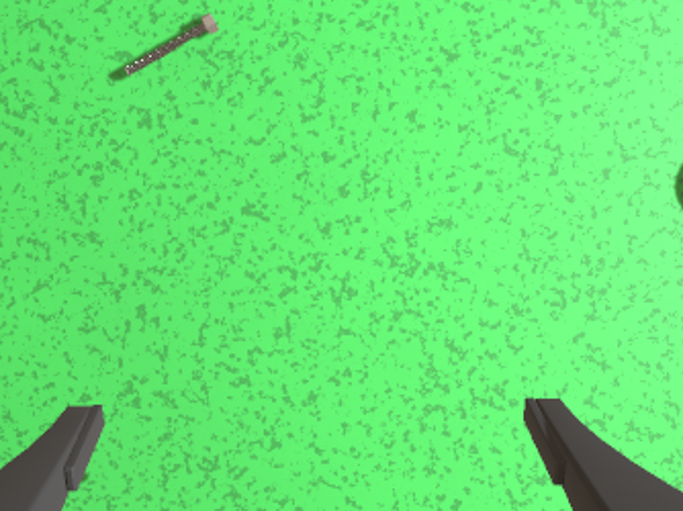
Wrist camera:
how much further forward from the jaw tips to the bolt at column 174, row 43
(Unit: cm)
Answer:
9.4 cm
how much further forward from the jaw tips to the surface at column 624, row 109
(Unit: cm)
Answer:
8.7 cm
how much further forward from the jaw tips to the surface at column 256, row 469
(Unit: cm)
Answer:
5.4 cm
how far left or right do the fingers have to go to be in line with the bolt at column 174, row 43
(Unit: cm)
Answer:
3.6 cm left
Would the gripper have to move left or right to meet the surface at column 256, row 469?
Answer:
left
Does reaching the surface at column 624, row 109 mean moving the hand left or right?
Answer:
right
vertical distance from gripper axis to the bolt at column 174, row 43 (end-effector frame), in cm?
Answer:
5.4 cm up
Per the end effector's camera, does it need to go up or down to point at the surface at column 624, row 109?
Answer:
up
